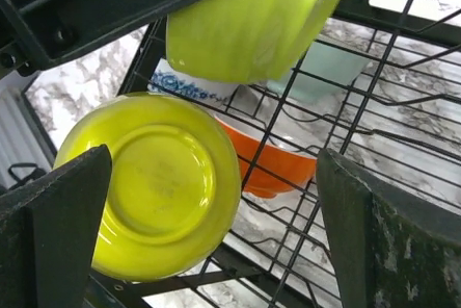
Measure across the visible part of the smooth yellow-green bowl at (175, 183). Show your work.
Physical size ~ 9.6 cm
Edge pixels: (121, 96), (186, 268)
Size in the image = sqrt((186 - 121)**2 + (268 - 96)**2) = 184 px
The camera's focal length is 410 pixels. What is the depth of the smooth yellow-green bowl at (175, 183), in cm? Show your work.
Distance from the camera = focal length * physical size / size in the image = 410 * 9.6 / 184 = 21.4 cm
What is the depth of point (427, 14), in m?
0.428
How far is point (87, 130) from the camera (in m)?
0.208
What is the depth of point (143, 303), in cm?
23.4
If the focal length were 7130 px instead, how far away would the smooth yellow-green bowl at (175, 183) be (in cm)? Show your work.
Distance from the camera = focal length * physical size / size in the image = 7130 * 9.6 / 184 = 372.0 cm
